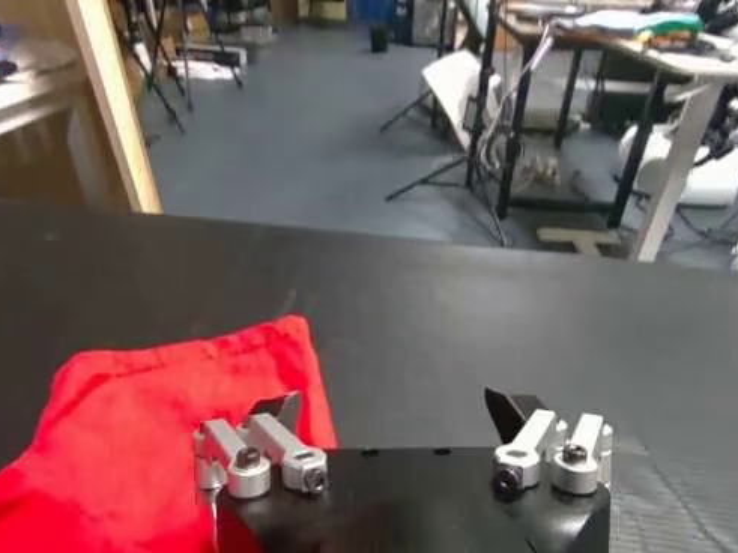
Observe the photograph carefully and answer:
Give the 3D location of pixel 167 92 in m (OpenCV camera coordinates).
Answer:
(-1.525, -1.390, 3.749)

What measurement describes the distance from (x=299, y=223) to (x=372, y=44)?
3.902 meters

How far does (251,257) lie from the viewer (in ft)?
1.255

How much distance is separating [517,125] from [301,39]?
14.412ft

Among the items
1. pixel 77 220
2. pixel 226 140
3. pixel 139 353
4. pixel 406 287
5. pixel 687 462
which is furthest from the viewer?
pixel 226 140

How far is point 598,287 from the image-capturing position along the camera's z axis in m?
0.359

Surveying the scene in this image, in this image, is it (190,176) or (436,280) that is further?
(190,176)

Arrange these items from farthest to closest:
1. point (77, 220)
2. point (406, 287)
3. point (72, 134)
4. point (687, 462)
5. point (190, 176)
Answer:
point (190, 176) → point (72, 134) → point (77, 220) → point (406, 287) → point (687, 462)

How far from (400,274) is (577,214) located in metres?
2.094

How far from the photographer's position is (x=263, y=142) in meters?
2.948

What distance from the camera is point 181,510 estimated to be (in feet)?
0.694

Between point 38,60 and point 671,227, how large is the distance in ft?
7.470

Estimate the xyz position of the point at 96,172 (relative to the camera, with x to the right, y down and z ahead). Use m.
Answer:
(-0.585, -0.224, 1.061)

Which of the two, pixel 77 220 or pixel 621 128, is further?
pixel 621 128

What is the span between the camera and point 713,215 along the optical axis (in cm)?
223.2

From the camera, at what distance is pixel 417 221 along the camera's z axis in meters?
2.149

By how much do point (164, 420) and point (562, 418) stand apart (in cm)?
20.7

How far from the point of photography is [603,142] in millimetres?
3003

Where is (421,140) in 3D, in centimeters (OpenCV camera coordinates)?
(31.6, -81.8, 299.2)

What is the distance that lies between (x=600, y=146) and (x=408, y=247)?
2.986 metres

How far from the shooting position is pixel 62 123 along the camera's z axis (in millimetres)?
983

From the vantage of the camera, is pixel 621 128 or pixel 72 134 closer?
pixel 72 134

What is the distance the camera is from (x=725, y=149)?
1497 mm
